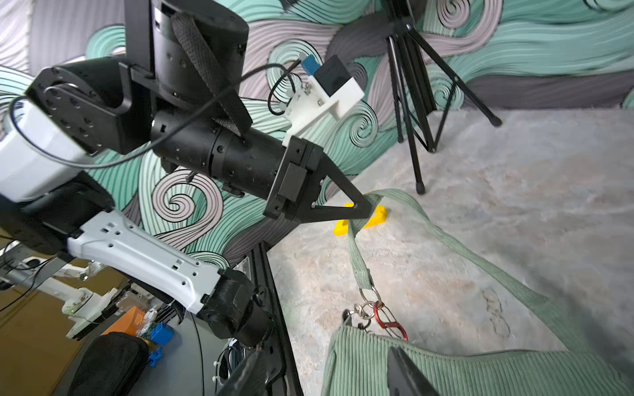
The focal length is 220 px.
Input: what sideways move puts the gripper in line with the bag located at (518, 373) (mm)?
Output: right by 167 millimeters
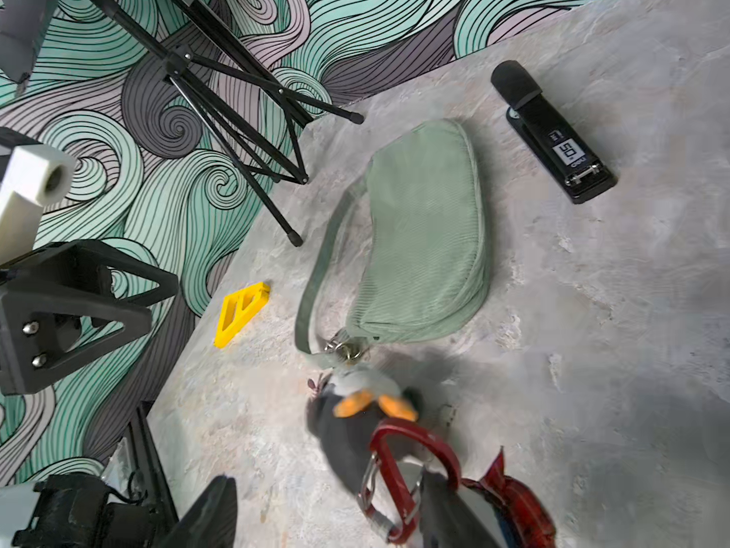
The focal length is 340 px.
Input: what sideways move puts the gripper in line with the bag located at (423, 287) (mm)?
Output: right by 96 millimeters
